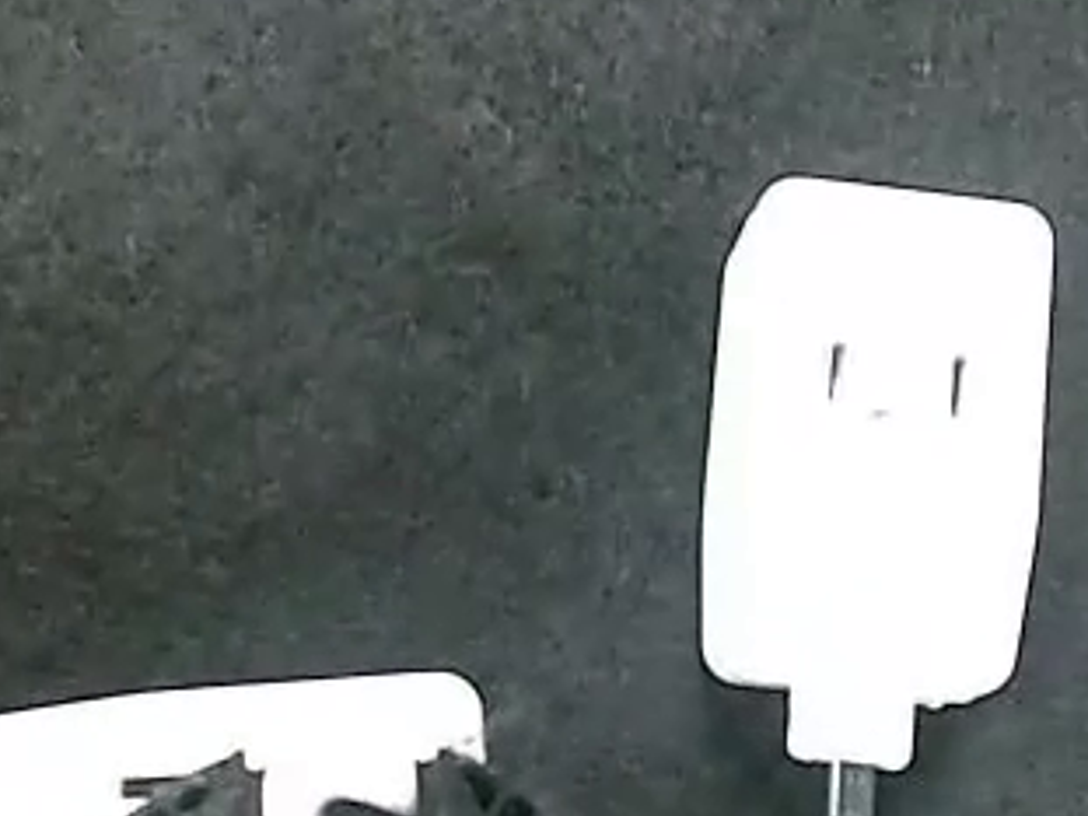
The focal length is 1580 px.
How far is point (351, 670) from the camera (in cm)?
16.5
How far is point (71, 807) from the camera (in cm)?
13.8
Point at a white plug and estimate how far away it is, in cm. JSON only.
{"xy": [883, 320], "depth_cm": 15.3}
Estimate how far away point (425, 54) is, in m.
0.175
